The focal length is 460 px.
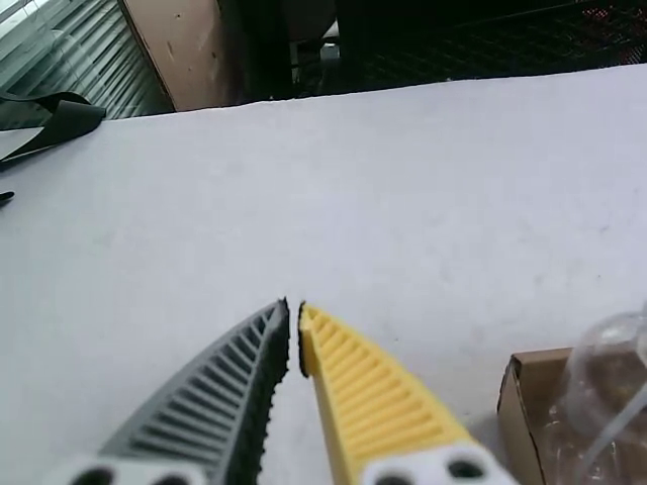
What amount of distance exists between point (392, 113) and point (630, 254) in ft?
0.706

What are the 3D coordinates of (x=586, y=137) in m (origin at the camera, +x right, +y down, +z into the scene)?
(0.185, -0.075, 0.320)

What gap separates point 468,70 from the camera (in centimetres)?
67.2

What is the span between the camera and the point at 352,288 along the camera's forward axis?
27.5cm

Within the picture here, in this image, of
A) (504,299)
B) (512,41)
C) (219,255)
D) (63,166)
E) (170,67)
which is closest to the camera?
(504,299)

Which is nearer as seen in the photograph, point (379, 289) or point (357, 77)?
point (379, 289)

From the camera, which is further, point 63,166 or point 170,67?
point 170,67

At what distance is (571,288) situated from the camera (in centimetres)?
24.4

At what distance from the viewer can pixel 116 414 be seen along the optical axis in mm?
250

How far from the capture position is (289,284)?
0.288 m

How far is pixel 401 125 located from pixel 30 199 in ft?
1.116

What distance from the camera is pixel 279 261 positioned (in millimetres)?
303

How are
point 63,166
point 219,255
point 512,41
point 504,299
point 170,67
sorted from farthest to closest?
point 170,67 > point 512,41 > point 63,166 > point 219,255 > point 504,299

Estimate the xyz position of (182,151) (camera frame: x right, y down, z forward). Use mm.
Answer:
(-129, -88, 425)

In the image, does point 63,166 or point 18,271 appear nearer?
point 18,271

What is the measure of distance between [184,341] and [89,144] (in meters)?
0.300

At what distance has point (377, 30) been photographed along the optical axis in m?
0.628

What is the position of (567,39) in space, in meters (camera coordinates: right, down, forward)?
(0.345, -0.288, 0.641)

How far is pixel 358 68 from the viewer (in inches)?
26.07

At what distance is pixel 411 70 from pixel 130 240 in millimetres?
494

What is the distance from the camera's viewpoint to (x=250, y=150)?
0.402m

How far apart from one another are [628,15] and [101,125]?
2.263 feet

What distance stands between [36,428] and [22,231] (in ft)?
0.650
